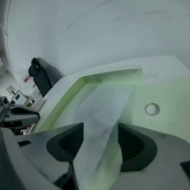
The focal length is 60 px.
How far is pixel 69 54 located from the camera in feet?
1.479

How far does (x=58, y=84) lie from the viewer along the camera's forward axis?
56.1cm

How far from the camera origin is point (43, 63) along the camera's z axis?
2.101 ft

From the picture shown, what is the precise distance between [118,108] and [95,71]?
28.1cm

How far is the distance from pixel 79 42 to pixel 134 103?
470mm

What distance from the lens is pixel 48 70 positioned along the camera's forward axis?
0.718 meters

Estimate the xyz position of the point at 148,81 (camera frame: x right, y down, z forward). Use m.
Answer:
(0.159, -0.040, 0.155)

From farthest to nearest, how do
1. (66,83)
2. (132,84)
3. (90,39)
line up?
(66,83), (90,39), (132,84)

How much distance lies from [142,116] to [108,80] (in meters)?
0.153

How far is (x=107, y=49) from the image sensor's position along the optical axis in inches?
13.11

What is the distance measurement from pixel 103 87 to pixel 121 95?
0.229 feet

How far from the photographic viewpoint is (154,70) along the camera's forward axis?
16.8cm

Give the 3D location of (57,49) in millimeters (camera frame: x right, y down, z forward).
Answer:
(-320, -379, 441)

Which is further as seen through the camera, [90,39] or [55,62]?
[55,62]

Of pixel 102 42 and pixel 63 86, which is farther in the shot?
pixel 63 86

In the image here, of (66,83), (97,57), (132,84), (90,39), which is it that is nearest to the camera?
(132,84)

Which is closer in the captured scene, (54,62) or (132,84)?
(132,84)

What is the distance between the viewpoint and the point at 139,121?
0.112 m

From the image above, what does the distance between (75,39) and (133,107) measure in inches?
19.41

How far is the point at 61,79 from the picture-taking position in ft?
2.097

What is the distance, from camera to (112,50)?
32.7 centimetres

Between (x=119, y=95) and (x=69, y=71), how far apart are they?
577 millimetres

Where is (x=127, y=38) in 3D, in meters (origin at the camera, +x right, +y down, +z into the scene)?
(0.162, -0.293, 0.245)
